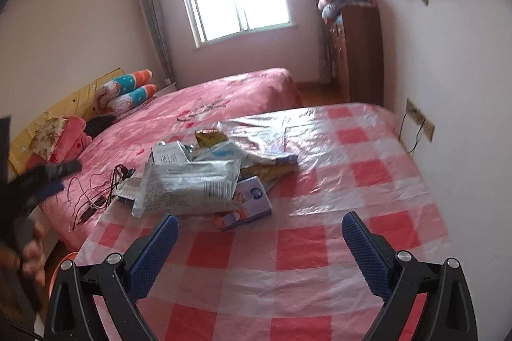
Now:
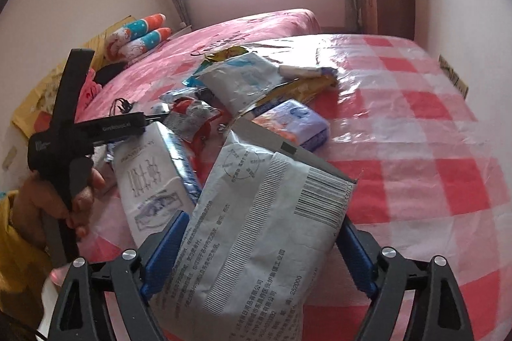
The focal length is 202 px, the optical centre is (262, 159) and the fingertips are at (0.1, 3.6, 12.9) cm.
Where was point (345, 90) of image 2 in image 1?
[304, 170]
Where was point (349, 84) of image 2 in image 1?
[308, 164]
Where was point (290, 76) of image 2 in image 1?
[254, 162]
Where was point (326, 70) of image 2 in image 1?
[281, 159]
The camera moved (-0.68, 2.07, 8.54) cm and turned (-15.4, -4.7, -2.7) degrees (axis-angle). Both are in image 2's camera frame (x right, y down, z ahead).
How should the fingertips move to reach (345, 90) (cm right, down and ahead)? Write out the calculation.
Match in image 1: (304, 170)
Lens distortion: too large to triangulate
Depth by eye ≈ 21.8 cm
Right of the camera ≈ 10.1 cm
Down from the camera ≈ -8.4 cm
From the fingertips = (right, down, depth) - fingertips = (10.1, -8.4, 21.8) - (0.1, 3.6, 12.9) = (10.0, -12.0, 8.9) cm
Between the fingers? no
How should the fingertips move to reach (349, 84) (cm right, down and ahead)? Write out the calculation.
Match in image 1: (308, 164)
Lens distortion: too large to triangulate
Depth by eye ≈ 22.4 cm
Right of the camera ≈ 11.0 cm
Down from the camera ≈ -9.5 cm
From the fingertips = (right, down, depth) - fingertips = (11.0, -9.5, 22.4) - (0.1, 3.6, 12.9) = (10.9, -13.1, 9.5) cm
Between the fingers? no
